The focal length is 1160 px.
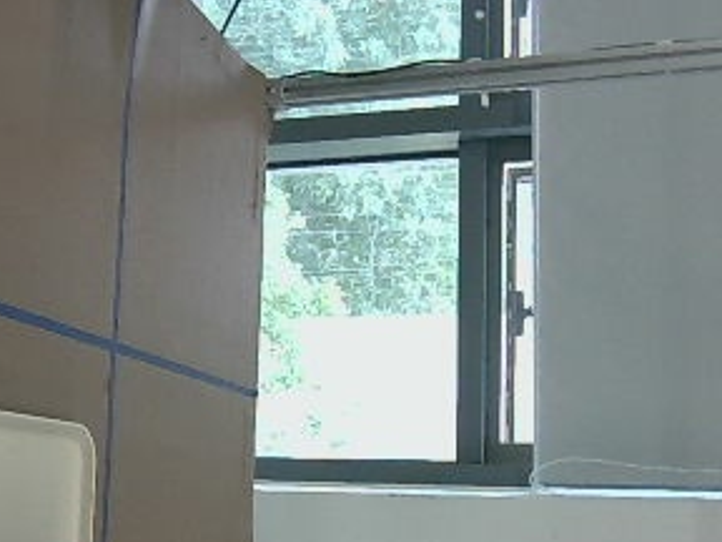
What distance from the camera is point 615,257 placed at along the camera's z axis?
8.049 ft

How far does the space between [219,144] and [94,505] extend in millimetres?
482

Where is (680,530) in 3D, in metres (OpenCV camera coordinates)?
(0.600, 0.489, 2.199)

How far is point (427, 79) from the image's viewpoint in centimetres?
146.1

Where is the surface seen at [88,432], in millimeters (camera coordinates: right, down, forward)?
(-240, 142, 1005)

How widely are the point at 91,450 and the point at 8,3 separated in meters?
0.379

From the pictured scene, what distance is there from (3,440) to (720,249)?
1824 millimetres

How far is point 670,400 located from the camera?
2372mm

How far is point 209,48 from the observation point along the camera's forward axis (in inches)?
51.90

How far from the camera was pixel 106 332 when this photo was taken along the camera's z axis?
1.051m

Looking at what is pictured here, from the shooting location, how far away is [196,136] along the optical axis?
1.270 meters

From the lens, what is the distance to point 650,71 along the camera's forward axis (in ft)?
4.791

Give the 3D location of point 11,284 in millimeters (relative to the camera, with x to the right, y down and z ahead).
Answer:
(-274, 10, 899)

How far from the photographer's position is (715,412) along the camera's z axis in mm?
2342

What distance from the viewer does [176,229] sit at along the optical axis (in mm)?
1210

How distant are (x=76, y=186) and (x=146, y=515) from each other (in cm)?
33.4

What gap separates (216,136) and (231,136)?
54 mm

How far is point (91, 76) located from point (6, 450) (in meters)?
0.355
